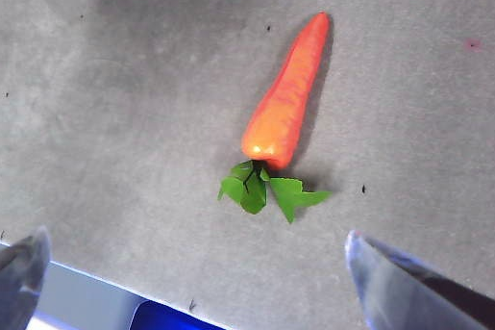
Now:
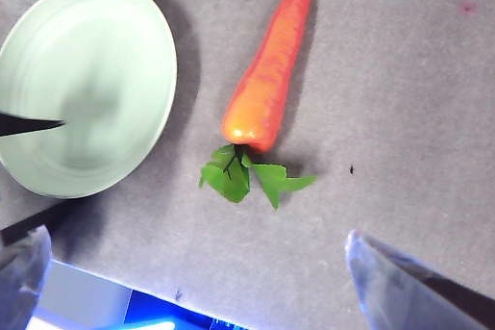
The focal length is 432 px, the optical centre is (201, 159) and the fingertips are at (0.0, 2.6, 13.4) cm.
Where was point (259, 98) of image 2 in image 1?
[278, 118]
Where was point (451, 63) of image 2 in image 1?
[457, 93]
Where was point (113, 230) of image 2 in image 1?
[132, 240]
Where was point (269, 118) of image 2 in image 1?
[286, 136]
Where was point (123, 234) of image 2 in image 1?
[141, 244]
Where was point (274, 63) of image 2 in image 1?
[292, 86]
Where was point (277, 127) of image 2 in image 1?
[293, 146]
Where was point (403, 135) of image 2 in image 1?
[412, 158]
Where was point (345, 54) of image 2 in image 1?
[358, 82]
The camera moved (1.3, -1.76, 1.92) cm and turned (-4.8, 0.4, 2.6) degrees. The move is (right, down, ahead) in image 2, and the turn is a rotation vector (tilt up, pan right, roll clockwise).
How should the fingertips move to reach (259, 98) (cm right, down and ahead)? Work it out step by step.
Same point in image 1: (278, 118)
Lens distortion: small
Without the rotation = (278, 118) rotated by (4.8, -0.4, -2.6) degrees = (273, 78)
Parallax in y = 78 - 98 = -20 px
Pixels from centre = 78 - 159 = -81 px
Depth = (focal length · move down - pixels from centre · move ahead) / parallax = (432 · (-1.76) - (-81) · 1.92) / (-20) = (-760.32 - (-155.52)) / (-20) = -604.8 / (-20) = 30.2 cm
Right of the camera = (x - centre x) · depth / focal length = (259 - 201) · 30.2 / 432 = 4.1 cm
Down from the camera = (y - centre y) · depth / focal length = (98 - 159) · 30.2 / 432 = -4.3 cm
Offset = (right, down, depth) - fingertips = (4.1, -4.3, 30.2) - (0.0, 2.6, 13.4) = (4.1, -6.9, 16.8) cm
If I closed now, would that point be between the fingertips? no
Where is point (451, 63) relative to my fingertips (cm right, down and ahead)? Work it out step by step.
Same point in image 1: (457, 93)
Lens distortion: small
Without the rotation = (457, 93) rotated by (4.8, -0.4, -2.6) degrees = (453, 44)
Parallax in y = 44 - 63 = -19 px
Pixels from centre = 44 - 159 = -115 px
Depth = (focal length · move down - pixels from centre · move ahead) / parallax = (432 · (-1.76) - (-115) · 1.92) / (-19) = (-760.32 - (-220.8)) / (-19) = -539.52 / (-19) = 28.4 cm
Right of the camera = (x - centre x) · depth / focal length = (451 - 201) · 28.4 / 432 = 16.4 cm
Down from the camera = (y - centre y) · depth / focal length = (63 - 159) · 28.4 / 432 = -6.3 cm
Offset = (right, down, depth) - fingertips = (16.4, -6.3, 28.4) - (0.0, 2.6, 13.4) = (16.4, -8.9, 15.0) cm
If I closed now, would that point be between the fingertips? no
